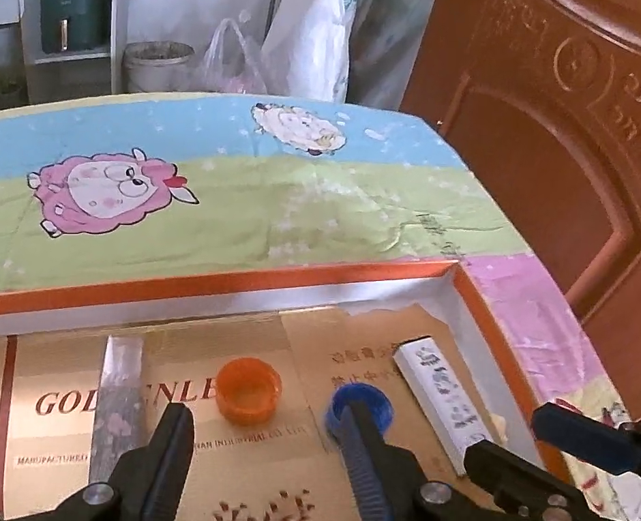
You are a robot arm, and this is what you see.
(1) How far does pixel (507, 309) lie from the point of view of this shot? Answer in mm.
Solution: 291 millimeters
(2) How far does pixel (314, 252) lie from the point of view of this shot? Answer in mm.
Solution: 275 millimeters
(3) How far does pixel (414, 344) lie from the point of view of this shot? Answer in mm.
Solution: 220 millimeters
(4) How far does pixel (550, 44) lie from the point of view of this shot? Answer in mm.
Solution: 542 millimeters
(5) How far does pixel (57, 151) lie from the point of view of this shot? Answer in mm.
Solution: 299 millimeters
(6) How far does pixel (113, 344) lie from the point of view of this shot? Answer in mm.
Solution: 169 millimeters
